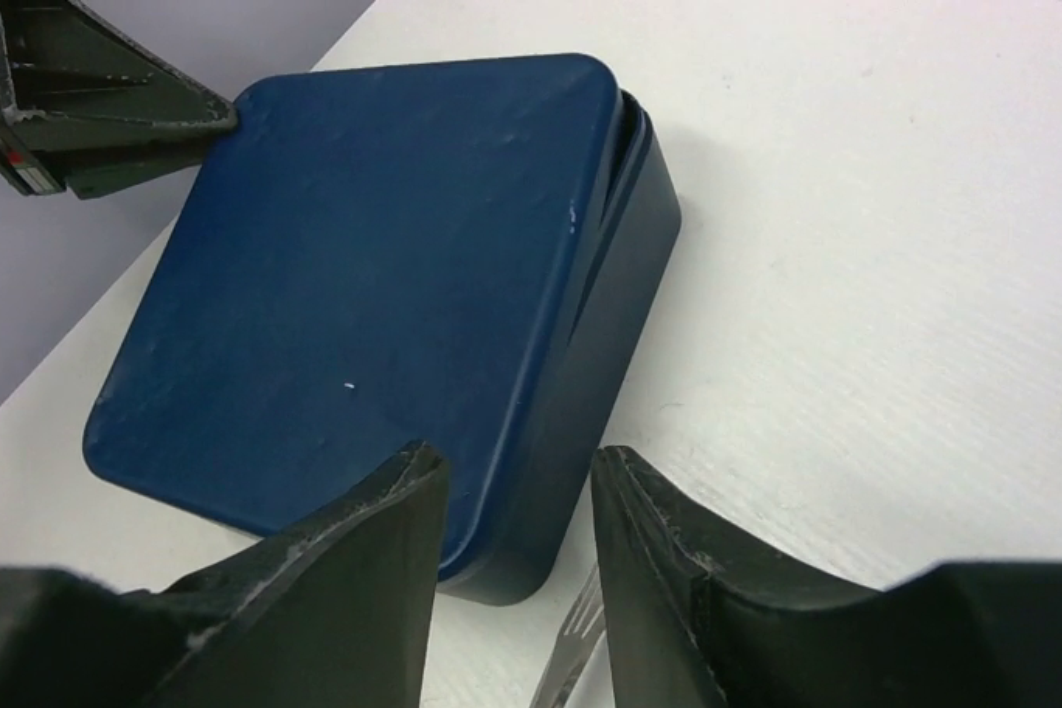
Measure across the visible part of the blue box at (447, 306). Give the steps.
Actual size ≈ 19.6 cm
Edge pixels: (185, 207), (624, 373)
Size in the image = √((624 − 185)² + (373 − 207)²) = 469 px
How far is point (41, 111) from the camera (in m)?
0.259
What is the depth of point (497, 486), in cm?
19.4
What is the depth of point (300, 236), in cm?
25.5
